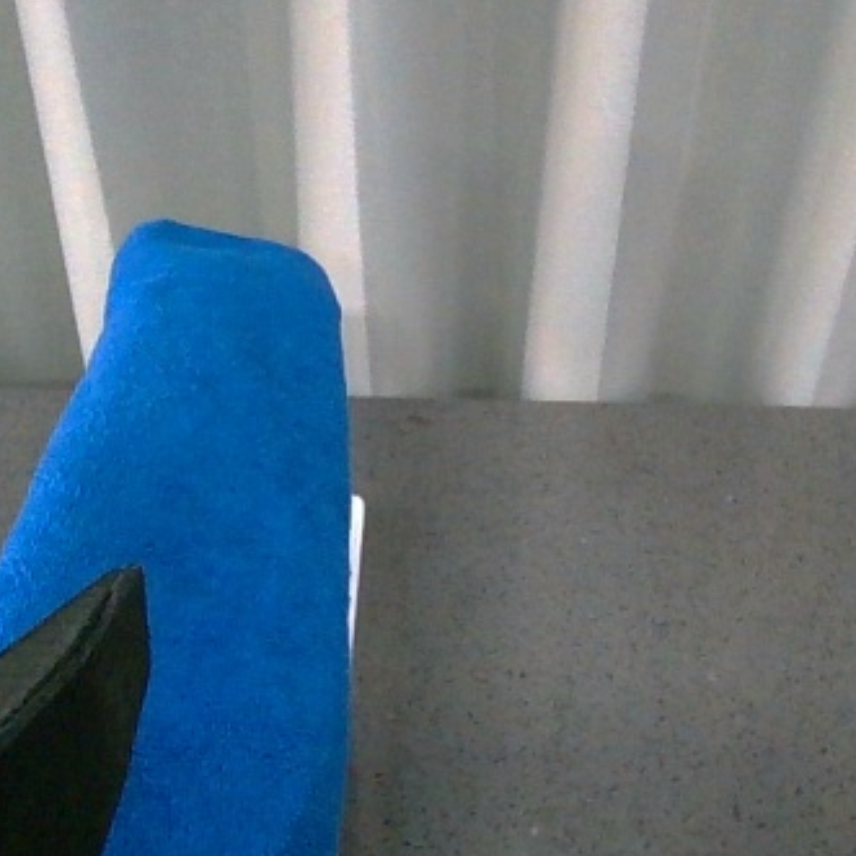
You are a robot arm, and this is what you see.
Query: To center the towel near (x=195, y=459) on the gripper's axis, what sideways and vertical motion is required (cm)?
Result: Left by 9.5cm / down by 11.6cm
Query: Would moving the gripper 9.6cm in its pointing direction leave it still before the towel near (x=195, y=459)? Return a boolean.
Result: True
